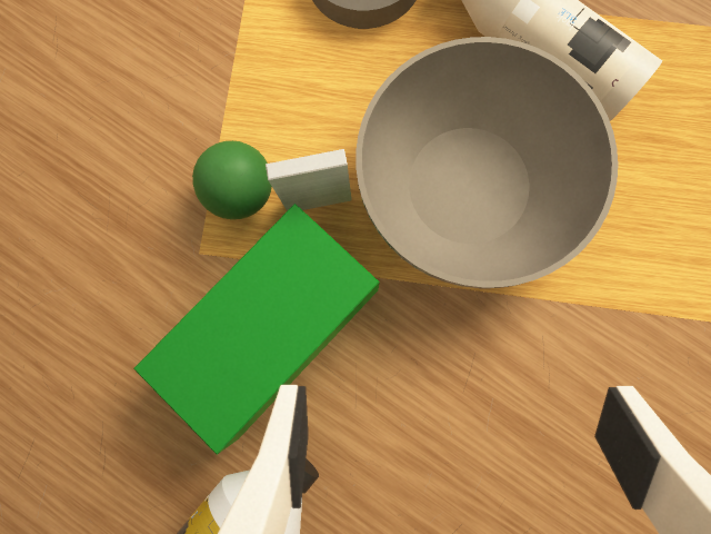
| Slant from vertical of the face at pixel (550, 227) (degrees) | 42 |
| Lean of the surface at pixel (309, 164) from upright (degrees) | 89 |
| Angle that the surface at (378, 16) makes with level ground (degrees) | 90 |
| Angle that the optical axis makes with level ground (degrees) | 82 |
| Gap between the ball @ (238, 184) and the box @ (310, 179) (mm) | 7 |
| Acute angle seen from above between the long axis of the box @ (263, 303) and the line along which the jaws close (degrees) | 47 |
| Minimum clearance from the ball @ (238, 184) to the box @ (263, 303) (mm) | 25 |
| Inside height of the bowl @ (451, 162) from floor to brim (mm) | 60 |
